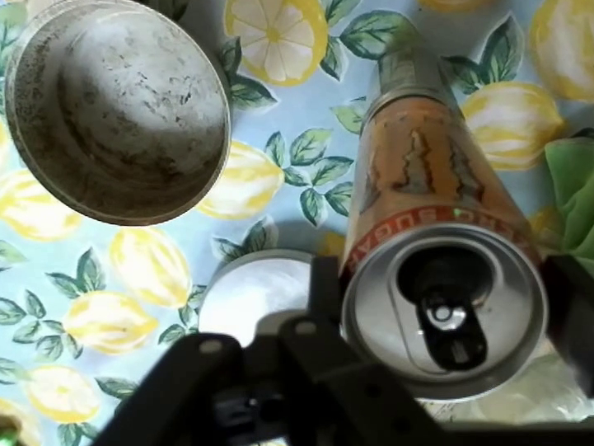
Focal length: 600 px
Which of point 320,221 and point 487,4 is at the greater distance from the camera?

Point 320,221.

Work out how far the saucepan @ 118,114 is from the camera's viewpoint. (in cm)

48.9 centimeters.

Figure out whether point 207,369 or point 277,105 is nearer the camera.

Point 207,369.

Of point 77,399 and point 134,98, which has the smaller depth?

Point 134,98.

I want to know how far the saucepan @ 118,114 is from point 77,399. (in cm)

30.6 centimeters.

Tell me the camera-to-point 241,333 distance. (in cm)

52.8 centimeters.

